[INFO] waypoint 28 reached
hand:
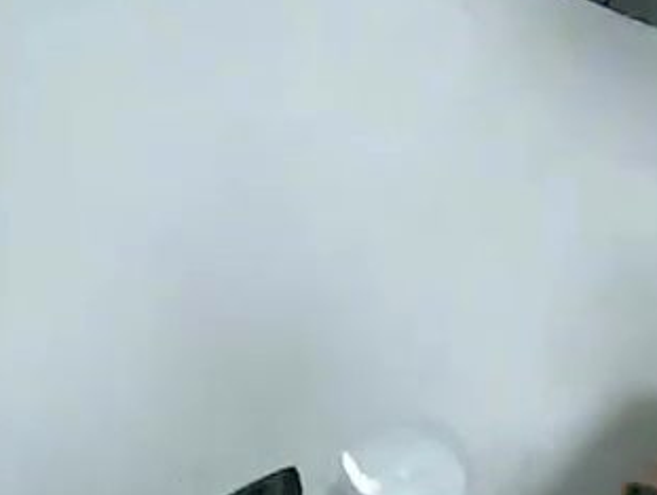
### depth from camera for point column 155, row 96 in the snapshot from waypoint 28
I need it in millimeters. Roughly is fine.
467 millimeters

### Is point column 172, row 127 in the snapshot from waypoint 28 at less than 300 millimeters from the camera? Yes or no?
no

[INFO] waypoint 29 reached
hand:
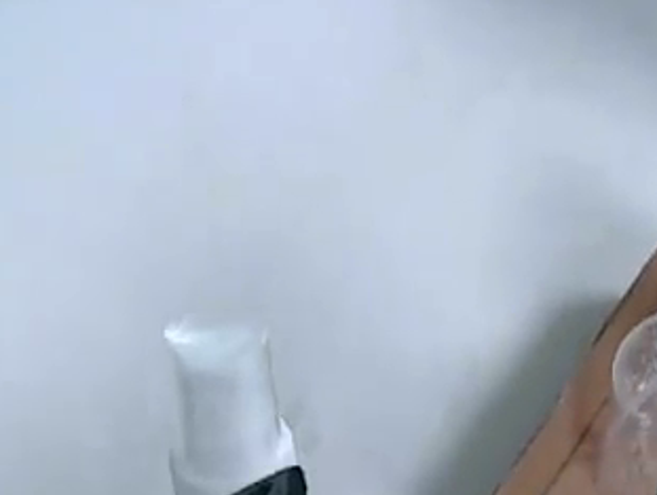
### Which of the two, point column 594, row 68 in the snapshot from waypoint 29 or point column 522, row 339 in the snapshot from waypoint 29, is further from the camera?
point column 594, row 68 in the snapshot from waypoint 29

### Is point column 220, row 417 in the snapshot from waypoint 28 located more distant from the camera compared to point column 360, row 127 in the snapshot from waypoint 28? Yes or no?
no

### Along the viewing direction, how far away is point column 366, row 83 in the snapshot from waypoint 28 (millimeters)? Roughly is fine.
455 millimeters

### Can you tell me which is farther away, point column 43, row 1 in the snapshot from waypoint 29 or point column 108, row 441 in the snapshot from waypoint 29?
point column 43, row 1 in the snapshot from waypoint 29

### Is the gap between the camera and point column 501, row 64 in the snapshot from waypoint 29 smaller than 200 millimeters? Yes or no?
no

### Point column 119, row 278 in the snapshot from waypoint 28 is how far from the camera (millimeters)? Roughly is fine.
402 millimeters

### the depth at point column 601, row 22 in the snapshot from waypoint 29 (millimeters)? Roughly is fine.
460 millimeters

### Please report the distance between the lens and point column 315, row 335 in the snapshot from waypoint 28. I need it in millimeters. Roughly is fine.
371 millimeters

